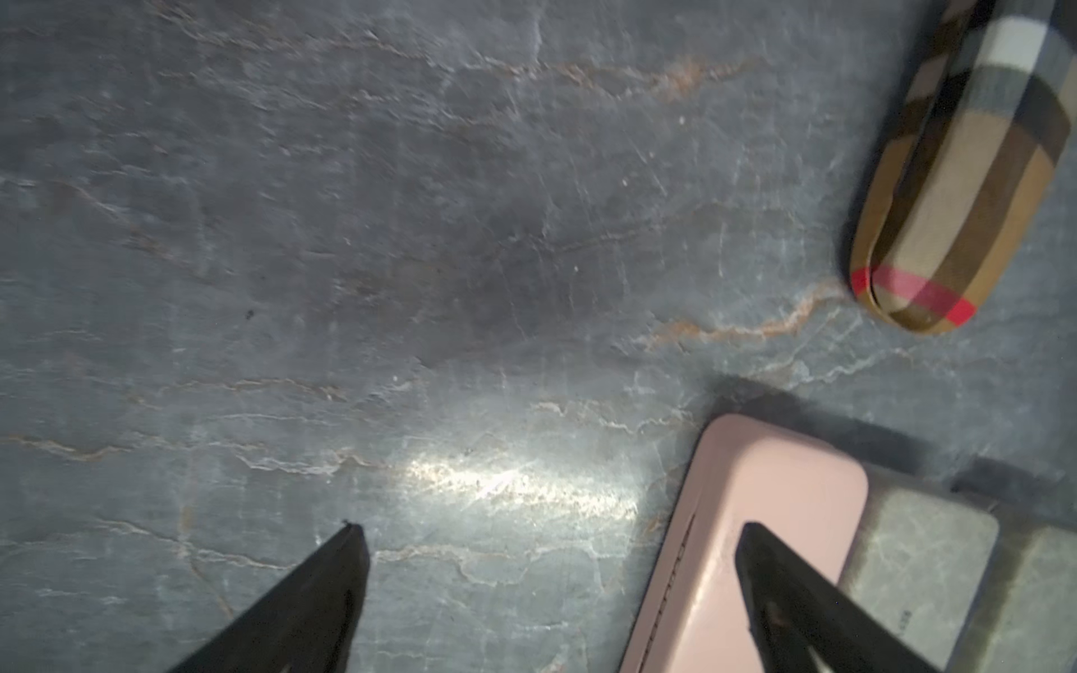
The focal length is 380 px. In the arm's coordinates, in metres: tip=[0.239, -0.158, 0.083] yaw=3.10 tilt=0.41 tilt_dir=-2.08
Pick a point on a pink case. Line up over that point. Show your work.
Pink case: pixel (768, 475)
Where the gripper would land: (511, 437)
Error right in the image ≈ 0.098 m
Error up in the image ≈ -0.009 m
Image right, in the arm's axes = (cos(yaw), sin(yaw)) = (cos(3.10), sin(3.10)) = (-0.999, 0.042)
Image up, in the arm's axes = (-sin(yaw), cos(yaw)) = (-0.042, -0.999)
Move = error right × image right + error up × image up = 0.098 × (-0.999, 0.042) + (-0.009) × (-0.042, -0.999) = (-0.098, 0.013) m
New position = tip + move = (0.239, -0.158) + (-0.098, 0.013) = (0.141, -0.145) m
Distance to move = √((-0.098)² + 0.013²) = 0.099 m
Lined up already (within 0.02 m)? 0.099 ≥ 0.02, so no
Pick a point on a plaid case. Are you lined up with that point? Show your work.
Plaid case: pixel (977, 138)
Where the gripper would land: (511, 437)
Error right in the image ≈ 0.173 m
Error up in the image ≈ 0.113 m
Image right, in the arm's axes = (cos(yaw), sin(yaw)) = (cos(3.10), sin(3.10)) = (-0.999, 0.042)
Image up, in the arm's axes = (-sin(yaw), cos(yaw)) = (-0.042, -0.999)
Move = error right × image right + error up × image up = 0.173 × (-0.999, 0.042) + 0.113 × (-0.042, -0.999) = (-0.178, -0.106) m
New position = tip + move = (0.239, -0.158) + (-0.178, -0.106) = (0.061, -0.264) m
Distance to move = √((-0.178)² + (-0.106)²) = 0.207 m
Lined up (within 0.02 m)? 0.207 ≥ 0.02, so no
